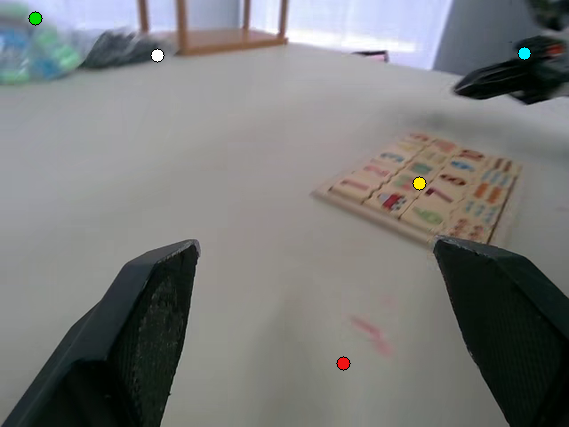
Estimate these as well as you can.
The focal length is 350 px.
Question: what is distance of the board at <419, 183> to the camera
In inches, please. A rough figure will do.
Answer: Its depth is about 11 inches.

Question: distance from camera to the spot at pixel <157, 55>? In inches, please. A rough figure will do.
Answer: Looks like 23 inches.

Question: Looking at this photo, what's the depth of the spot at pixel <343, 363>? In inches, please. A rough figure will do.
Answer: It's roughly 6 inches from the lens.

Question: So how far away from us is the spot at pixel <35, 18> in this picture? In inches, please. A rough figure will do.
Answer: That's 18 inches.

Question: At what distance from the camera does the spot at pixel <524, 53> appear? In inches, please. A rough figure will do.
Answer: It's 15 inches away.

